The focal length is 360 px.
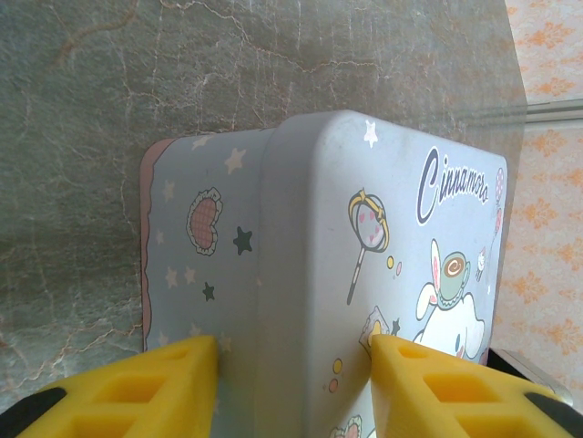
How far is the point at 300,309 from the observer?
7.3 cm

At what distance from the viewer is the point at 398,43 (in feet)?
0.809

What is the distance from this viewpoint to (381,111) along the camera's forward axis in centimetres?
23.6

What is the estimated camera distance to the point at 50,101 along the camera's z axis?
9.7cm

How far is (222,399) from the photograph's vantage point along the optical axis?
9.2 centimetres

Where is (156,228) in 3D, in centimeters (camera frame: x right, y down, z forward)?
(-4.1, 0.3, 11.3)

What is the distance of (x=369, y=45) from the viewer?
0.218 metres

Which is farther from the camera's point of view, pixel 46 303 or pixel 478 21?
pixel 478 21

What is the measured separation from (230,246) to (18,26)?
0.078 m

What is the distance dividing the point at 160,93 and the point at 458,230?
11.7cm

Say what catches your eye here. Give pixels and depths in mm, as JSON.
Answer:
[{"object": "tin", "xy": [310, 228], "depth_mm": 70}]

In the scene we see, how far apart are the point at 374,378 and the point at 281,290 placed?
0.035 metres

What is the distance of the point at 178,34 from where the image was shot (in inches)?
4.85

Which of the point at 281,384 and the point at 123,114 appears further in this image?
the point at 123,114

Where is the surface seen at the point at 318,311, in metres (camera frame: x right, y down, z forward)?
(0.006, 0.019, 0.073)

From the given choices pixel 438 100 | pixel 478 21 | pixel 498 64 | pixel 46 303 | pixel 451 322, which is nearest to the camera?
pixel 46 303

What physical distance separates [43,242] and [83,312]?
25 millimetres

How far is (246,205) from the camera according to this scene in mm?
83
